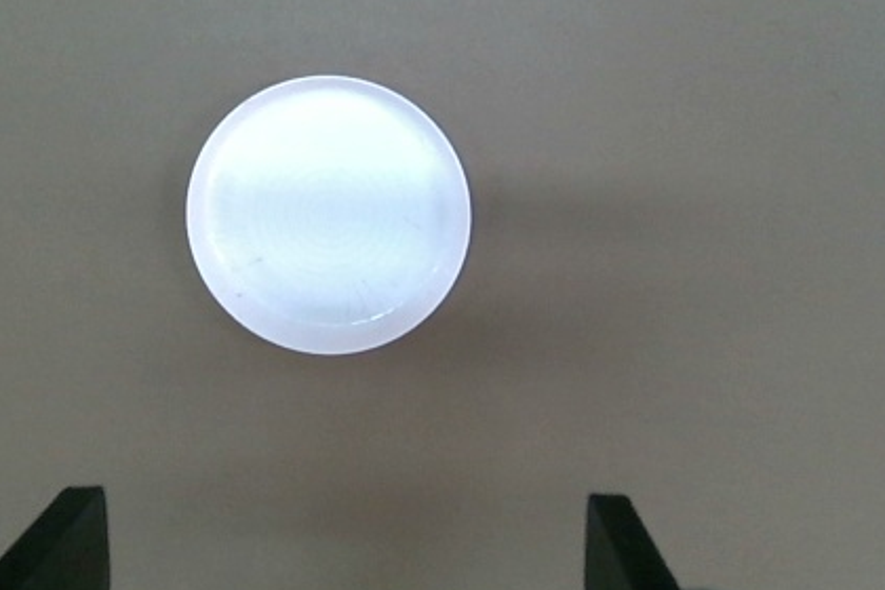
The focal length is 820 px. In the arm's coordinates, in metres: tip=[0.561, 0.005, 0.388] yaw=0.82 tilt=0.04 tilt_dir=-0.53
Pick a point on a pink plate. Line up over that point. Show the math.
Pink plate: pixel (329, 215)
Where the gripper would land: (379, 213)
Error right in the picture: about -0.033 m
Error up in the picture: about -0.002 m
Picture right, in the arm's axes = (cos(yaw), sin(yaw)) = (cos(0.82), sin(0.82)) = (0.682, 0.731)
Picture up, in the arm's axes = (-sin(yaw), cos(yaw)) = (-0.731, 0.682)
Move = error right * picture right + error up * picture up = -0.033 * (0.682, 0.731) + (-0.002) * (-0.731, 0.682) = (-0.021, -0.025) m
Goal = tip + move = (0.561, 0.005) + (-0.021, -0.025) = (0.540, -0.020) m
Distance to move = sqrt((-0.021)^2 + (-0.025)^2) = 0.033 m
Lined up before moving (within 0.02 m)? 0.033 >= 0.02, so no
